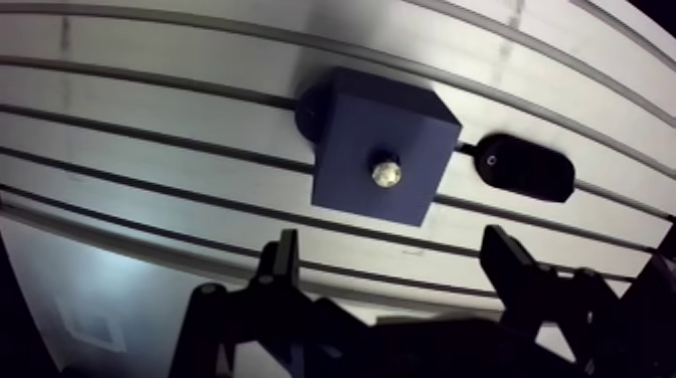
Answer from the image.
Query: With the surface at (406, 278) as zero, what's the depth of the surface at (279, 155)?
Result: -7.8 cm
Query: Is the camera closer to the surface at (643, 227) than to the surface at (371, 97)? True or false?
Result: False
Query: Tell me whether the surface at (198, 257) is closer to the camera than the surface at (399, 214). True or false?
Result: False
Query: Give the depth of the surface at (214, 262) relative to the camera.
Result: 36.6 cm
